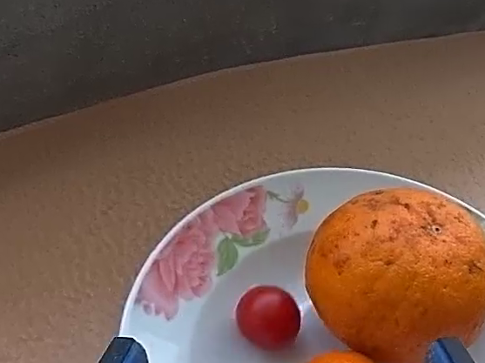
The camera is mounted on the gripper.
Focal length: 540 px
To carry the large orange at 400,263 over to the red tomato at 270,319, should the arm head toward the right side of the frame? no
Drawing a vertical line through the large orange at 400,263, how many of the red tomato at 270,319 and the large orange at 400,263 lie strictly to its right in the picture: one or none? none
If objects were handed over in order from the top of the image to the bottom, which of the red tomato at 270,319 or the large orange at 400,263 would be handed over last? the red tomato
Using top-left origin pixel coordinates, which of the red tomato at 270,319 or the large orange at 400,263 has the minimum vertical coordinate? the large orange
